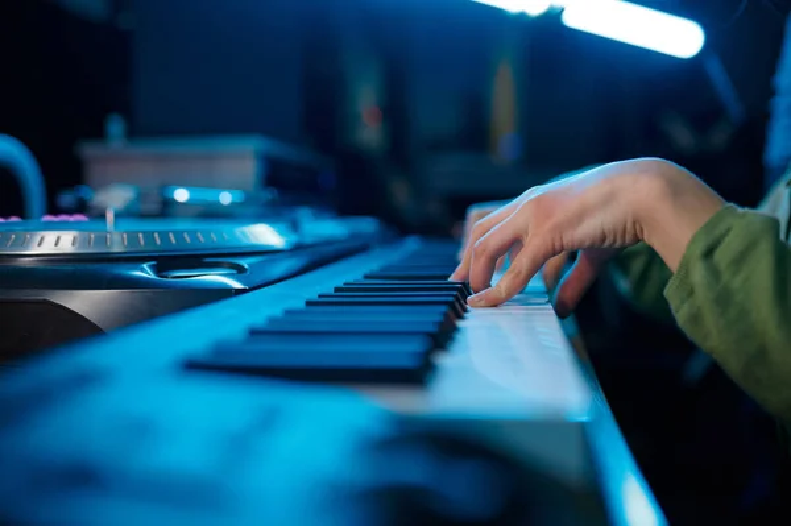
Q1. How long do you think the keyboard key near (327, 359) is?
Options: 28.7 cm | 8.3 cm | 4.5 cm | 15.4 cm
A1. 8.3 cm

Q2. checking depth order, the white box on desk near (189, 162) or the keyboard key near (327, 359) nearer the camera?
Options: the white box on desk | the keyboard key
A2. the keyboard key

Q3. Need to know how long the white box on desk near (189, 162) is before moving on.
Options: 34.6 cm | 24.2 cm
A3. 34.6 cm

Q4. What is the direct line distance between the white box on desk near (189, 162) and the keyboard key near (327, 359)?
Options: 48.3 cm | 75.6 cm | 30.9 cm | 118.4 cm
A4. 118.4 cm

